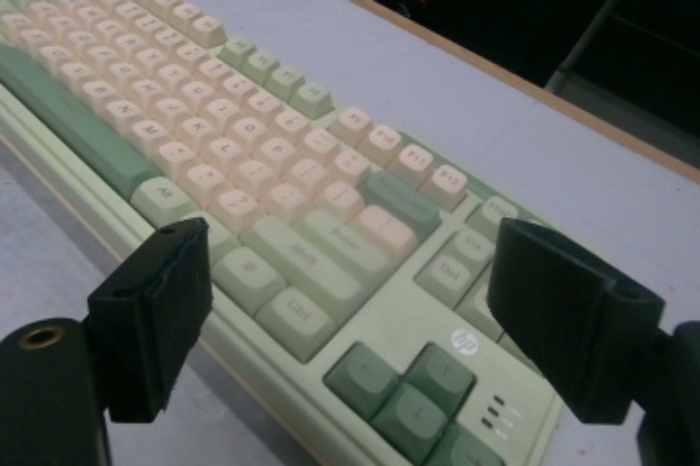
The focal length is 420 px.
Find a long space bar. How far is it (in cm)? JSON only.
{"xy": [111, 158], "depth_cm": 17.0}
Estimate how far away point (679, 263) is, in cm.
26.5
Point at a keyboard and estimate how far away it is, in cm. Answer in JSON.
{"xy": [172, 129], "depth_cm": 19.5}
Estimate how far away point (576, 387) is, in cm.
7.5
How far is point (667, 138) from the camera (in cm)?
132.4
